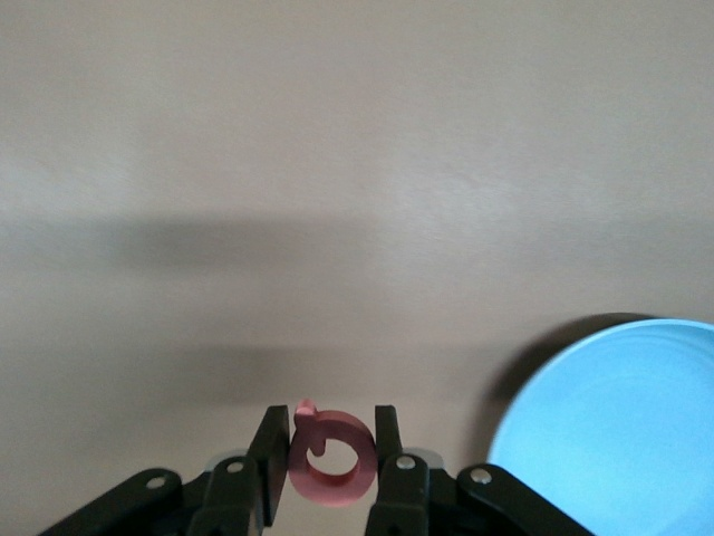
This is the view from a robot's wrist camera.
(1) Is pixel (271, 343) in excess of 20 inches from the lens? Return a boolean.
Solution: False
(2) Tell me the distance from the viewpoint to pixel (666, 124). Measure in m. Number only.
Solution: 0.256
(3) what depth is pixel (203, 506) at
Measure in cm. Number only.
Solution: 9.4
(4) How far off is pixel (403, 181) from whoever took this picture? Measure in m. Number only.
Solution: 0.253
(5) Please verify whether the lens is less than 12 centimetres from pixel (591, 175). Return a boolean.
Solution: False
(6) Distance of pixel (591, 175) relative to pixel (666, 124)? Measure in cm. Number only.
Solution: 5.4
